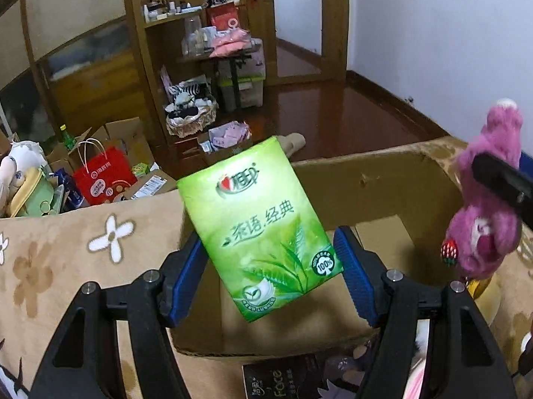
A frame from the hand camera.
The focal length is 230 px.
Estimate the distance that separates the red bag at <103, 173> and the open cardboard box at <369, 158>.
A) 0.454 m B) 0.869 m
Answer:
B
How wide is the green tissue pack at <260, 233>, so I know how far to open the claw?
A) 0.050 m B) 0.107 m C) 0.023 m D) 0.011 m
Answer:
A
